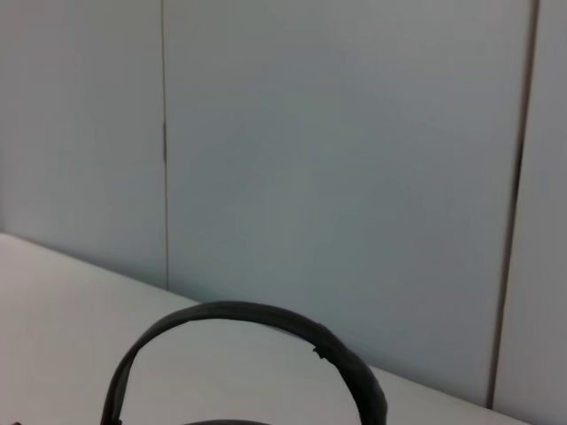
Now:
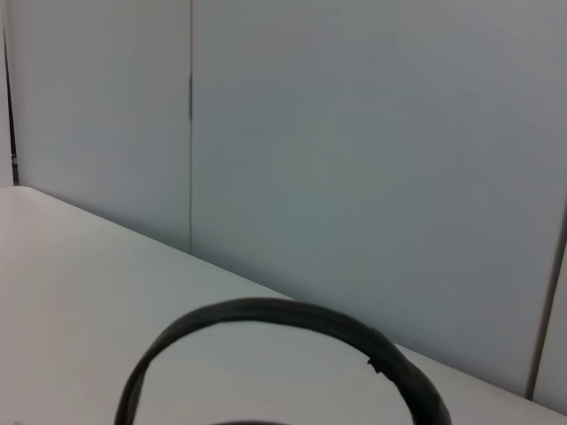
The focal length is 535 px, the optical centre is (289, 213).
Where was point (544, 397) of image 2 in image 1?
[504, 406]
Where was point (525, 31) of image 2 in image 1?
[461, 74]
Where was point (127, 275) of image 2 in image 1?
[105, 313]
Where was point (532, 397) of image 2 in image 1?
[492, 407]
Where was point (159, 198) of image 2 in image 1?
[134, 238]
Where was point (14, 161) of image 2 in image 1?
out of view
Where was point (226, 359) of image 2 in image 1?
[203, 385]
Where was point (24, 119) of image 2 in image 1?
[0, 167]
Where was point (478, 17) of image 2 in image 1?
[420, 63]
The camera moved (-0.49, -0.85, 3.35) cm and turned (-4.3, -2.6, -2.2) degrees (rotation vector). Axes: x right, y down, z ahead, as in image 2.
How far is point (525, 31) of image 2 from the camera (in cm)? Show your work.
Match in image 1: (461, 74)
Lens distortion: small
With the camera's turn undone = (461, 74) rotated by (4.3, 2.6, 2.2) degrees = (499, 35)
Parallax in x = 499 - 525 = -26 px
Pixels from centre = 499 - 289 = 210 px
Depth = (focal length * move right - pixels from centre * move ahead) / parallax = (535 * (-0.49) - 210 * 3.35) / (-26) = (-262.15 - 703.5) / (-26) = -965.65 / (-26) = 37.1 cm
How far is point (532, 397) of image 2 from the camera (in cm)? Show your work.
Match in image 1: (492, 407)
Lens distortion: small
With the camera's turn undone = (492, 407) rotated by (4.3, 2.6, 2.2) degrees = (508, 374)
Parallax in x = 508 - 532 = -24 px
Pixels from centre = 508 - 289 = 219 px
Depth = (focal length * move right - pixels from centre * move ahead) / parallax = (535 * (-0.49) - 219 * 3.35) / (-24) = (-262.15 - 733.65) / (-24) = -995.8 / (-24) = 41.5 cm
